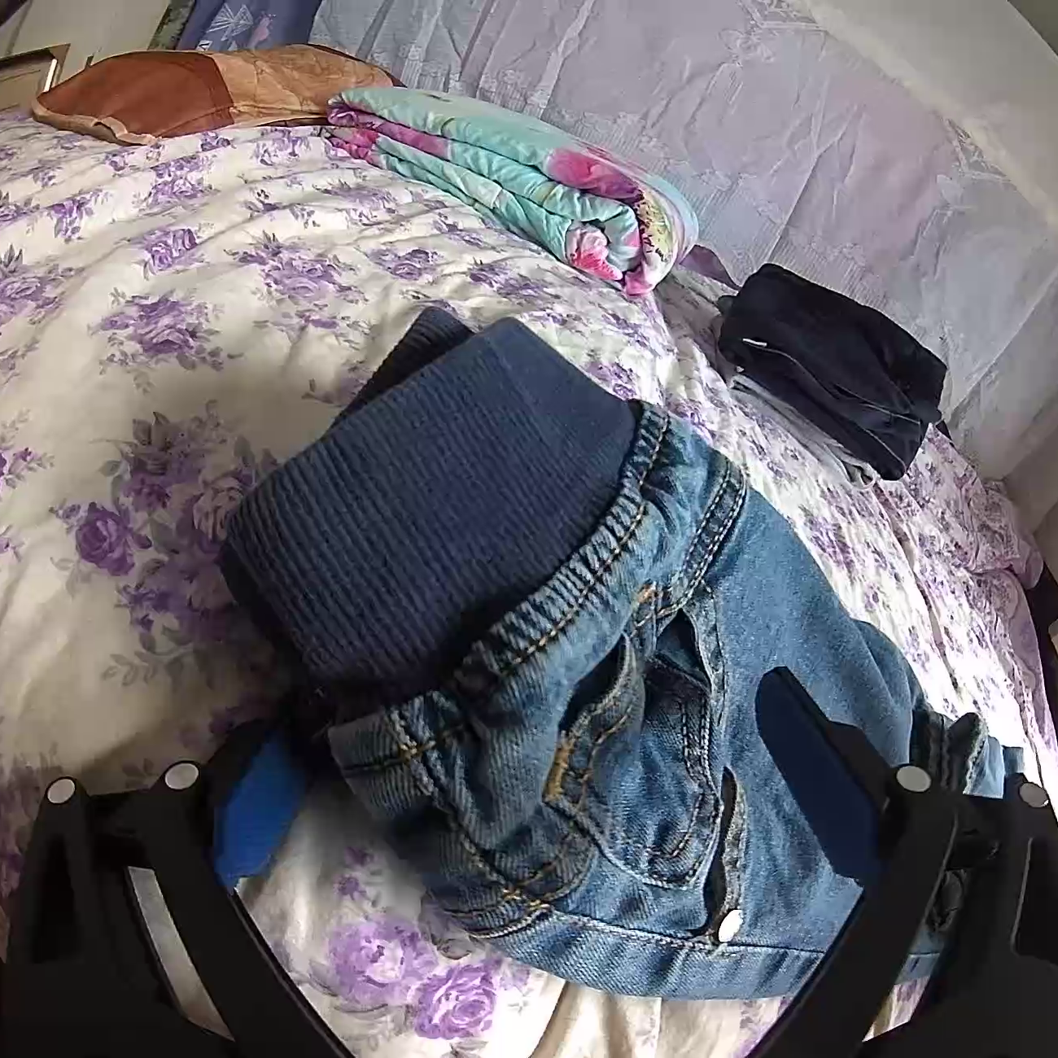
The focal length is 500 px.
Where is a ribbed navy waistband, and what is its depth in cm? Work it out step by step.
Location: (430, 504)
Opposite edges: (340, 415), (524, 595)
Span in pixels = √((524 − 340)² + (595 − 415)²) = 257 px
Real span ≈ 4.0 cm
Depth = focal length × real span ÷ span in pixels = 500 × 4.0 ÷ 257 = 7.8 cm
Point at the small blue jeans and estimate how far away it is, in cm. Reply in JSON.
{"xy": [601, 651], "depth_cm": 8.3}
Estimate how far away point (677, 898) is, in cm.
7.8
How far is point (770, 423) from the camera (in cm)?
46.9
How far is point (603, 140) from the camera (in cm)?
66.6
